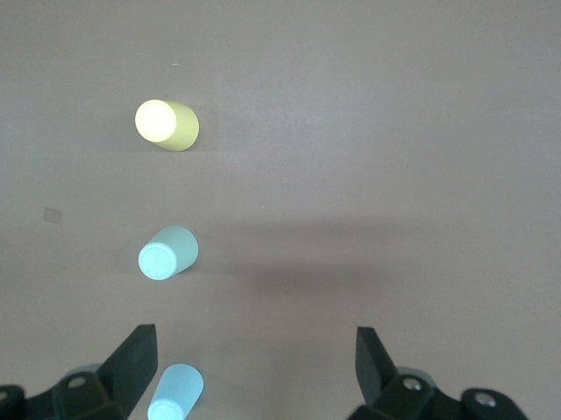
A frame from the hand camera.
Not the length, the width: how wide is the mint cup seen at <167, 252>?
6.7 cm
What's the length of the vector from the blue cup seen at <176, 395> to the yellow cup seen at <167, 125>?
39.3 cm
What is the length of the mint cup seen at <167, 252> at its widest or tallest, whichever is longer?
9.7 cm
